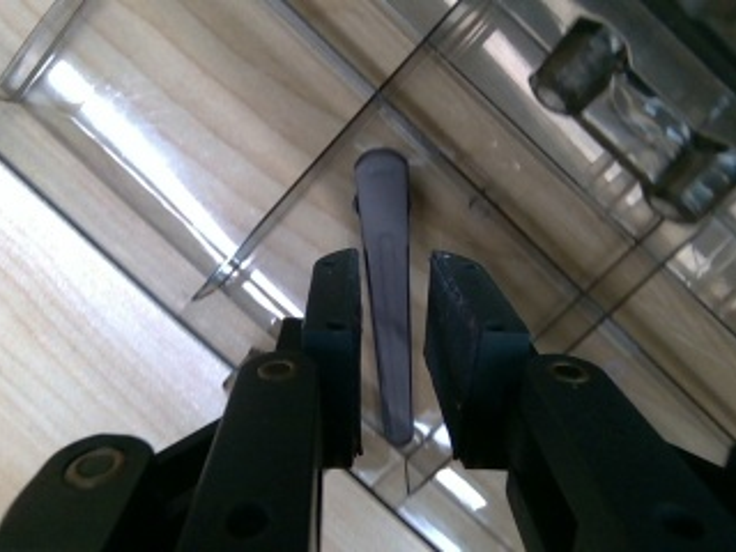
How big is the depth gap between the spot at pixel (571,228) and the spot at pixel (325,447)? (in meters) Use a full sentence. Measured from the camera, the spot at pixel (571,228) sits behind the spot at pixel (325,447) by 0.055 m.
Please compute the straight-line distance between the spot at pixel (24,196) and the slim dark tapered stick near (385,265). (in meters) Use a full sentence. Measured in 3D, the distance from the spot at pixel (24,196) to the slim dark tapered stick near (385,265) is 0.105 m.
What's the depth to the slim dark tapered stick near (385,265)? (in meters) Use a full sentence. The range from the camera to the slim dark tapered stick near (385,265) is 0.100 m.
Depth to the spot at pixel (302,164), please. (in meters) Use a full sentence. The camera is separated from the spot at pixel (302,164) by 0.131 m.
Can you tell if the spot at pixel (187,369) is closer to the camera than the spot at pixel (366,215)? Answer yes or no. no
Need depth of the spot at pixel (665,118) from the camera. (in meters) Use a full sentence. The camera sees the spot at pixel (665,118) at a depth of 0.076 m.
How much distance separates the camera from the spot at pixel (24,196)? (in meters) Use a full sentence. The camera sees the spot at pixel (24,196) at a depth of 0.133 m.
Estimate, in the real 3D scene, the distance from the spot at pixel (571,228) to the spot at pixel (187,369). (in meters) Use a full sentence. Going straight from the spot at pixel (571,228) to the spot at pixel (187,369) covers 0.112 m.
